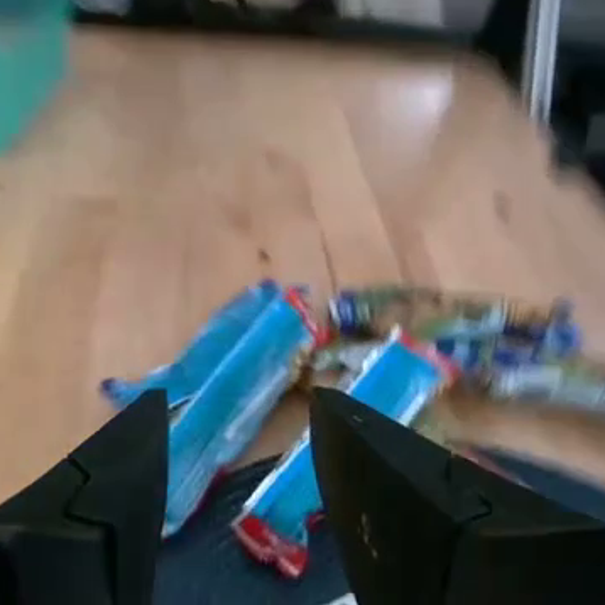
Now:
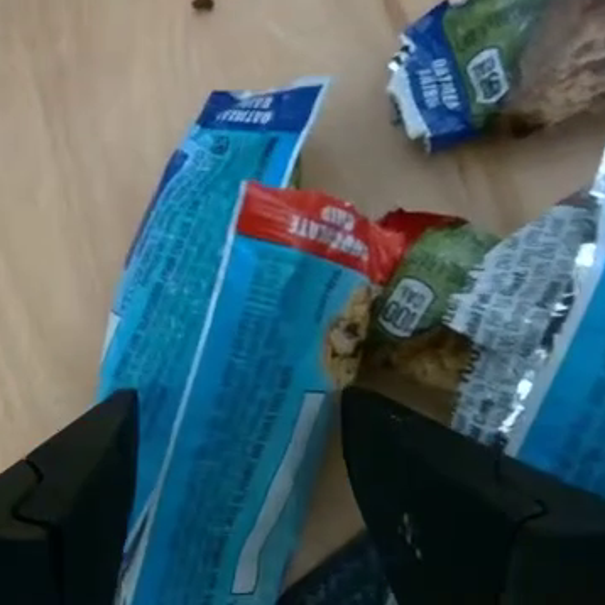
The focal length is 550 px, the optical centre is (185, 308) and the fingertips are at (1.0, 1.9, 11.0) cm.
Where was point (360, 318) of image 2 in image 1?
[307, 355]
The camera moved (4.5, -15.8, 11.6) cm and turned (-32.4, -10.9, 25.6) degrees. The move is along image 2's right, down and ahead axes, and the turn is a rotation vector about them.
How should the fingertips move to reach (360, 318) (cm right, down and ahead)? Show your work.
Same point in image 1: (307, 355)
Lens distortion: small
Corrected for the turn = (307, 355) rotated by (32.4, 10.9, -25.6) degrees = (382, -81)
Parallax in y = -81 - 318 = -399 px
Pixels from centre = -81 - 308 = -389 px
Depth = (focal length × move down - pixels from centre × move ahead) / parallax = (550 × (-15.8) - (-389) × 11.6) / (-399) = (-8690 - (-4512.4)) / (-399) = -4177.6 / (-399) = 10.5 cm
Right of the camera = (x - centre x) × depth / focal length = (360 - 185) × 10.5 / 550 = 3.3 cm
Down from the camera = (y - centre y) × depth / focal length = (318 - 308) × 10.5 / 550 = 0.2 cm
Offset = (right, down, depth) - fingertips = (3.3, 0.2, 10.5) - (1.0, 1.9, 11.0) = (2.3, -1.7, -0.5) cm
Is that point where the fingertips would close? maybe
